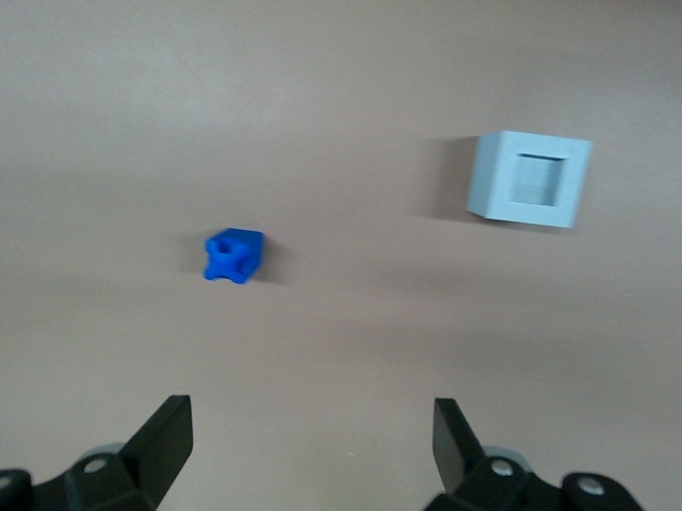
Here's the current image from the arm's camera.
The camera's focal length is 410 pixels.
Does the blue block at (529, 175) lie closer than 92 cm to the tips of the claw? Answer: Yes.
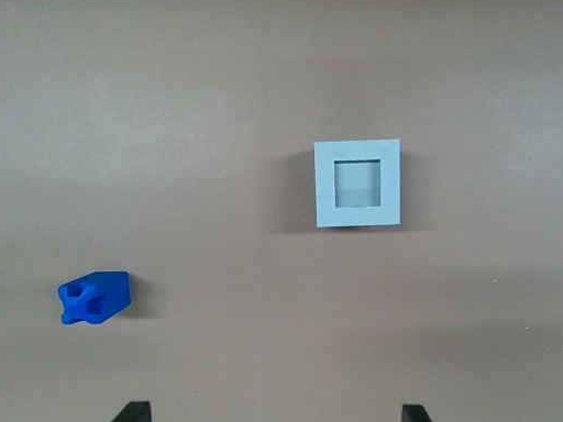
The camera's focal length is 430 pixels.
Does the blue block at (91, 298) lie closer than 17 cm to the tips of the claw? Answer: No.
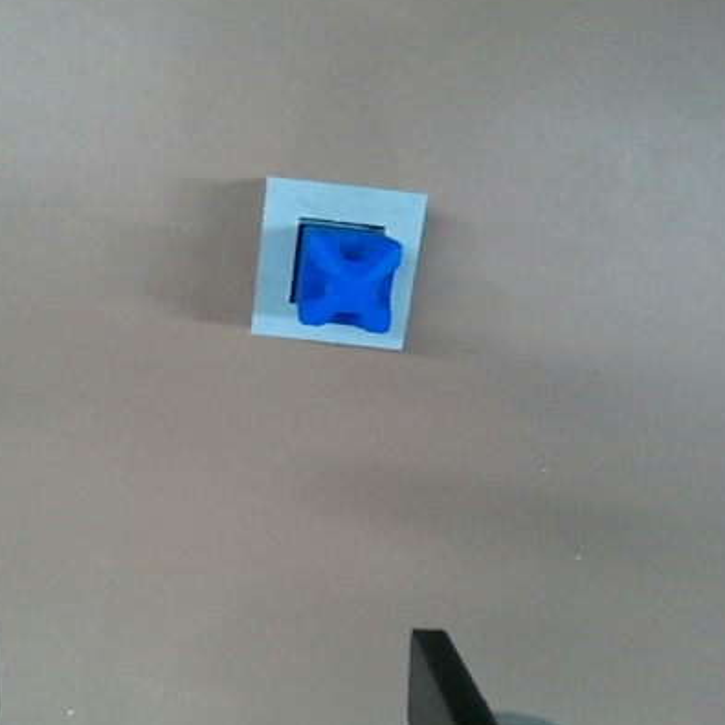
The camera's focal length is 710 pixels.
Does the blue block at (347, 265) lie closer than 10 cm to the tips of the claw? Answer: No.
